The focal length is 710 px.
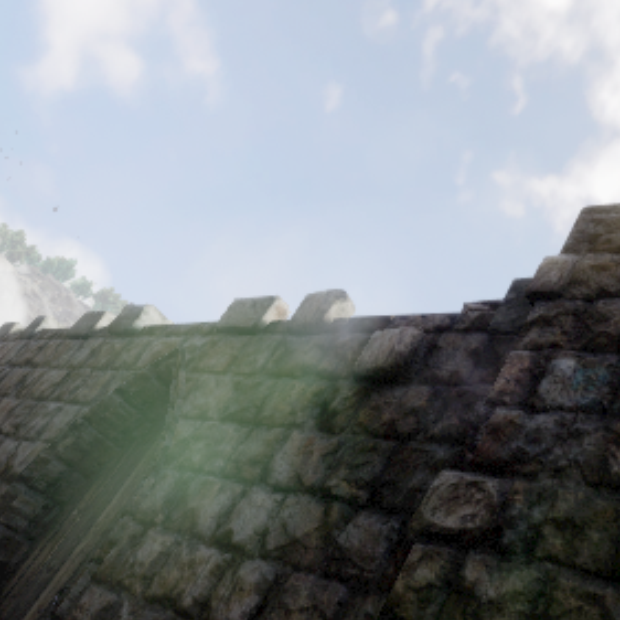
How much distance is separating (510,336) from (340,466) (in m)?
1.28

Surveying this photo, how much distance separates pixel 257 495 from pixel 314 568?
0.85m

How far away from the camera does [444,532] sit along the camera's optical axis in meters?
3.04

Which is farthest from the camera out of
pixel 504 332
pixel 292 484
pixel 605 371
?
pixel 292 484

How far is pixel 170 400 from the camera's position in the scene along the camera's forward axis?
20.6ft

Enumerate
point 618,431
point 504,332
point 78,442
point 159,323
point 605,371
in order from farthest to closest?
point 159,323 > point 78,442 > point 504,332 > point 605,371 > point 618,431

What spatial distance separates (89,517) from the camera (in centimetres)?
640

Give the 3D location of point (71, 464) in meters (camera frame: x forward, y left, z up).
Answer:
(6.92, 2.03, -1.35)

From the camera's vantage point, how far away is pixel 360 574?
144 inches

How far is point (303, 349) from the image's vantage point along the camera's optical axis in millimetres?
5512

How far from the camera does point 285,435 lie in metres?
4.91

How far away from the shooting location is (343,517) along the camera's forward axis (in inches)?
159

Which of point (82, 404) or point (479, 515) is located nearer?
point (479, 515)

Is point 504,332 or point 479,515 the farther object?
point 504,332

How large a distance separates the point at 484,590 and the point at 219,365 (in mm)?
3706

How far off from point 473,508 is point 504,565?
0.99ft

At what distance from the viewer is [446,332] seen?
459 cm

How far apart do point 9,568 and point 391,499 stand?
413 centimetres

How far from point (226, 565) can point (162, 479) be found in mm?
1259

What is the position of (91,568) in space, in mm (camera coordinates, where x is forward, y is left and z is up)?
(5162, 1368, -1680)

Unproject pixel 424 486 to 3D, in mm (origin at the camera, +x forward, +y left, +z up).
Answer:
(3784, -634, -932)

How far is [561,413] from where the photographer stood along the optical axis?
3125 mm

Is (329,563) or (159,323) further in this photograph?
(159,323)
